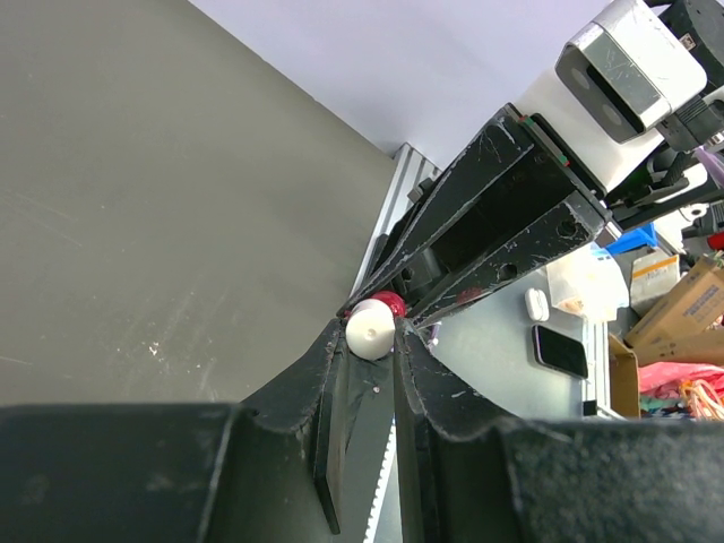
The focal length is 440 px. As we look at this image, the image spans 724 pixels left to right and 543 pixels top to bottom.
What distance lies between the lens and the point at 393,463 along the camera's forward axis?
54.7cm

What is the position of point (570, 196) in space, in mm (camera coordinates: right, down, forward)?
(84, -31, 182)

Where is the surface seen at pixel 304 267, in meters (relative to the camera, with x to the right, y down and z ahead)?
(-0.083, -0.006, 0.584)

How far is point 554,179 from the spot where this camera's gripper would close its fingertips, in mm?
106

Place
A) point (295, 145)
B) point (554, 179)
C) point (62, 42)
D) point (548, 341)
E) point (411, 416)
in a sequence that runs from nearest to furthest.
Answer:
1. point (411, 416)
2. point (554, 179)
3. point (62, 42)
4. point (295, 145)
5. point (548, 341)

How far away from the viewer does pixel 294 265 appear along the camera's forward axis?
578 mm

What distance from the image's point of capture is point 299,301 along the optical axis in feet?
1.840

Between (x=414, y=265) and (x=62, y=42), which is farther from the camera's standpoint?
(x=62, y=42)

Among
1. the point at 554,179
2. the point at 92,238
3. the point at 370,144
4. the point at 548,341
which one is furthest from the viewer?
the point at 548,341

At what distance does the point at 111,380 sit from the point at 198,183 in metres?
0.248

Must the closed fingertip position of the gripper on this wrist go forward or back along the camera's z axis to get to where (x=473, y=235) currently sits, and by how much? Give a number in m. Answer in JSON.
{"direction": "forward", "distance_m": 0.079}

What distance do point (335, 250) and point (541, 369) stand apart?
0.434 meters

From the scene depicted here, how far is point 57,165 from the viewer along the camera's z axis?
1.493ft

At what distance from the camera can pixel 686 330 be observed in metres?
2.384

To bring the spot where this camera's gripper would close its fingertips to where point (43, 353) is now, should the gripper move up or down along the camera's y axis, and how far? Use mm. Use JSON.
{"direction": "down", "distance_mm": 54}

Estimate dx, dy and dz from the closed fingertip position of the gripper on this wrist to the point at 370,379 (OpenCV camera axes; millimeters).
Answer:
(2, 119, 418)

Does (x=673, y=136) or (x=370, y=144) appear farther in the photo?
(x=370, y=144)

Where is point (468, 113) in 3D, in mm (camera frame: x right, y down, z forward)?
(165, -259, 720)

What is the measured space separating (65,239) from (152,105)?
0.207 meters

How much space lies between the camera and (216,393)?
1.524 ft

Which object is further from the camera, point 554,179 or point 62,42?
point 62,42

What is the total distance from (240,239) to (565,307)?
62.5cm

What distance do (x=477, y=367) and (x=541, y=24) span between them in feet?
1.617

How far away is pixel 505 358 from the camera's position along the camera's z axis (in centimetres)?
73.4

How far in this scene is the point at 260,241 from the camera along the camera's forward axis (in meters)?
0.561

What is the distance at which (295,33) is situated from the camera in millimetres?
661

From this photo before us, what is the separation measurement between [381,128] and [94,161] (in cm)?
45.9
